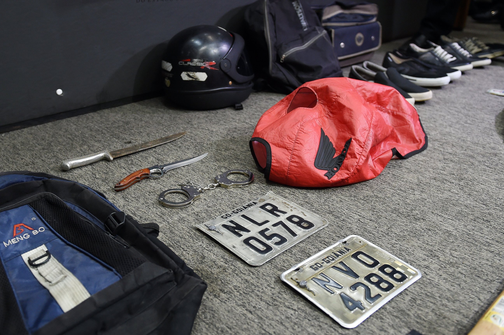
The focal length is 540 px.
Say the depth of the black sneaker at pixel column 416, row 71. Measure in meters.
1.95 m
What's the as-the-crow-flies distance from the black motorcycle helmet at pixel column 206, row 69 to the motorcycle license plate at pixel column 351, row 279, in meters?
0.86 m
Figure out whether the rusty kitchen knife at pixel column 116, row 152 or the black motorcycle helmet at pixel column 206, row 69 is nearer the camera.
the rusty kitchen knife
Find the depth of the motorcycle license plate at pixel column 351, row 279. Measure in meters.
1.02 m
Tell me the distance from the camera to the red motorcycle cover at pixel column 334, row 134. Measure in meters.
1.30 m
The surface at column 265, row 67 is how far from the camera, in meters?
1.86 m
The surface at column 101, row 13 — depth, in meters?
1.65 m
